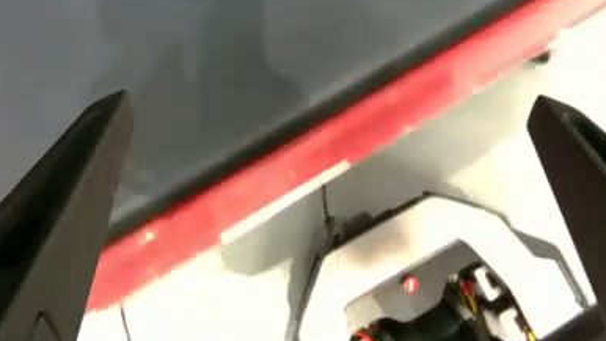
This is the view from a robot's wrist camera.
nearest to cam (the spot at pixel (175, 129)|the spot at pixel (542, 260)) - The spot at pixel (175, 129).
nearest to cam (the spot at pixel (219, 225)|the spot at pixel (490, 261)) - The spot at pixel (219, 225).
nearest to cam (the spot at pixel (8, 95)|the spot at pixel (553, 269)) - The spot at pixel (8, 95).
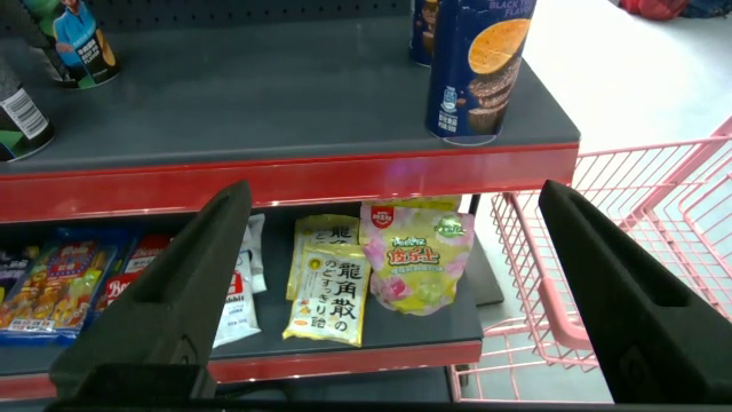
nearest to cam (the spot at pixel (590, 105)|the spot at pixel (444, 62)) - The spot at pixel (444, 62).
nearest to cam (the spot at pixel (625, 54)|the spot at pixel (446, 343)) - The spot at pixel (446, 343).
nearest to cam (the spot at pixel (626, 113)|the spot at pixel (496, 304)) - The spot at pixel (496, 304).
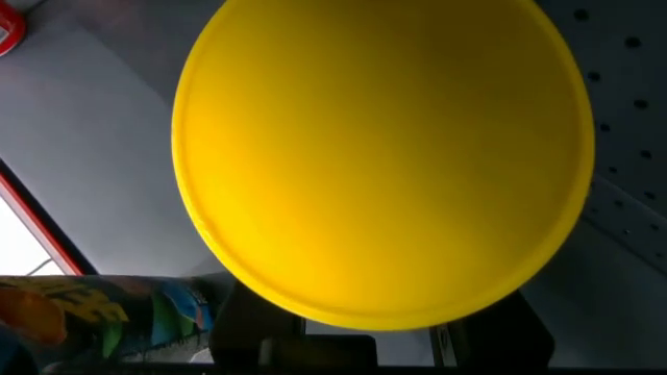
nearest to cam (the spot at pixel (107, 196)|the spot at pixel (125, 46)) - The spot at pixel (107, 196).
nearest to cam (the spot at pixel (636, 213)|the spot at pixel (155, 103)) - The spot at pixel (636, 213).
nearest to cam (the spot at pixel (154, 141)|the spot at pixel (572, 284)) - The spot at pixel (572, 284).
